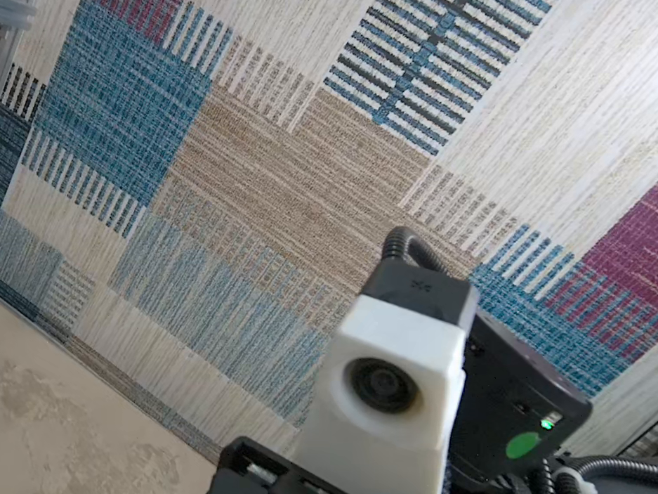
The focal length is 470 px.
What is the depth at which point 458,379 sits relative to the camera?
15.0 centimetres

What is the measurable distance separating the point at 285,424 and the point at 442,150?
1.386 feet

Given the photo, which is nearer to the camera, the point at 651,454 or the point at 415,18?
the point at 415,18

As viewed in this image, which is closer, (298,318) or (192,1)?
(192,1)

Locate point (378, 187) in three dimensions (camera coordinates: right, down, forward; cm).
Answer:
(5.3, -7.0, 65.3)

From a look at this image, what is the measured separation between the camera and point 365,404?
0.517 ft

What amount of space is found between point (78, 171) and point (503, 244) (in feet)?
1.886

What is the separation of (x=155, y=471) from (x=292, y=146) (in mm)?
448

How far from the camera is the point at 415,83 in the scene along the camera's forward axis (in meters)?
0.622

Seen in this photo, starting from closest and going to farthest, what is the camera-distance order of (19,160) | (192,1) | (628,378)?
(192,1)
(19,160)
(628,378)

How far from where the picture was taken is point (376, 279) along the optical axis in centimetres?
16.1

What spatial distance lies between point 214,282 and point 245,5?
1.131 ft

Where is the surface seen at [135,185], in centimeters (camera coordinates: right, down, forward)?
(-27.8, -8.6, 64.6)

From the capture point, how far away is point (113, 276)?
682mm

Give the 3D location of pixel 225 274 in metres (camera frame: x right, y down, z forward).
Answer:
(-0.152, 0.037, 0.682)

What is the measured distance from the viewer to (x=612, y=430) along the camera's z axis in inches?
29.43

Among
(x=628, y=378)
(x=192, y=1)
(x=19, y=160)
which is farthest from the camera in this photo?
(x=628, y=378)

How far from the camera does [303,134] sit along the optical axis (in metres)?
0.634

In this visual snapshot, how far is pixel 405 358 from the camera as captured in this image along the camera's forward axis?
0.467ft

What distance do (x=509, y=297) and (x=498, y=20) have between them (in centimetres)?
30.3

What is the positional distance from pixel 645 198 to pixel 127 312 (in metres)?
0.657

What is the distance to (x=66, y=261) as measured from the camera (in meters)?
0.674

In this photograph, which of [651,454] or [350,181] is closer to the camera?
[350,181]
